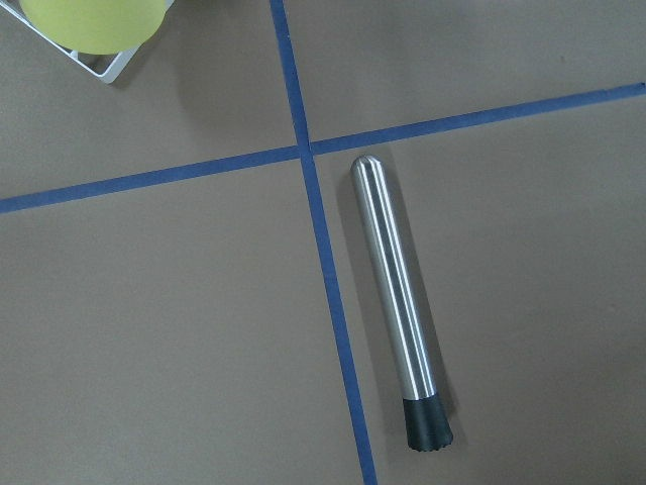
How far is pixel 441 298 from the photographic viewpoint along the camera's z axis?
1.143ft

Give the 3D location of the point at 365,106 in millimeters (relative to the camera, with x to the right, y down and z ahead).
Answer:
(31, -102, 346)

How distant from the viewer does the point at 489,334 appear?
35.0 cm

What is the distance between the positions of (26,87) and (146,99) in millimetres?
85

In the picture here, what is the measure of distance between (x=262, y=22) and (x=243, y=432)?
298 millimetres

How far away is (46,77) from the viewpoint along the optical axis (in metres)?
0.334

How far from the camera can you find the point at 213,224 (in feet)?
1.115

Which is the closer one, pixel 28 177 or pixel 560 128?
pixel 28 177

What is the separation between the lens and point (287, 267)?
1.124 feet

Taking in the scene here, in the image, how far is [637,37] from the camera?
0.358m

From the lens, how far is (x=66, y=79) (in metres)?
0.335

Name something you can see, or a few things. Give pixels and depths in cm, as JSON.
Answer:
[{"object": "steel muddler", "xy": [400, 303], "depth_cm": 33.0}]

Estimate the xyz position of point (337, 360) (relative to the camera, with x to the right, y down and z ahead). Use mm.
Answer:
(10, 84, 344)

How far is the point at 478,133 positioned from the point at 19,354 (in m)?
0.369

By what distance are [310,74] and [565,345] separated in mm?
278

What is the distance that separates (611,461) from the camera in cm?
35.5

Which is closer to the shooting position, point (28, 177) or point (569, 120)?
point (28, 177)
